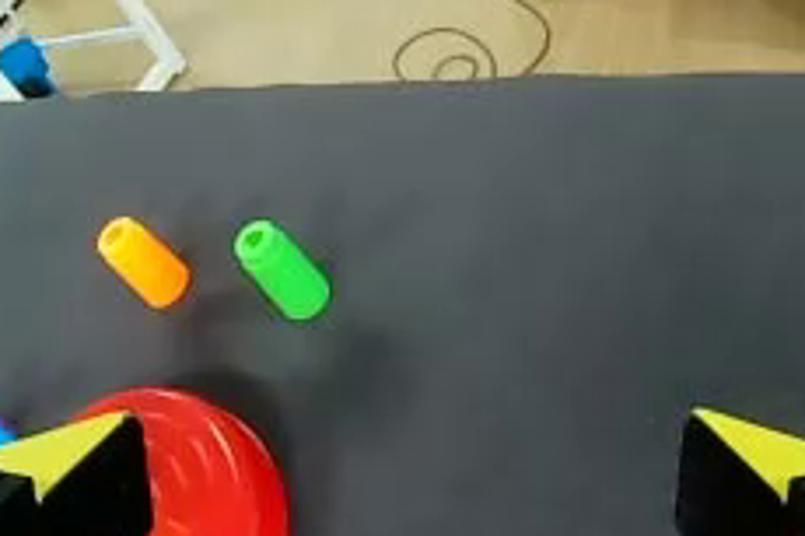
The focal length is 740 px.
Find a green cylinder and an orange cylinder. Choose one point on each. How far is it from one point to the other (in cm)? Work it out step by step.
Green cylinder: pixel (264, 250), depth ≈ 35.8 cm
Orange cylinder: pixel (134, 250), depth ≈ 40.6 cm
Difference across the image ≈ 9.1 cm
Depth difference = 40.6 - 35.8 = 4.8 cm
Total distance = √(difference across the image² + depth difference²) = √(9.1² + 4.8²) = 10.3 cm
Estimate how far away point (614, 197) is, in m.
0.362
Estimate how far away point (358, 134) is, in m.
0.472
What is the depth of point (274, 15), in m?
2.255
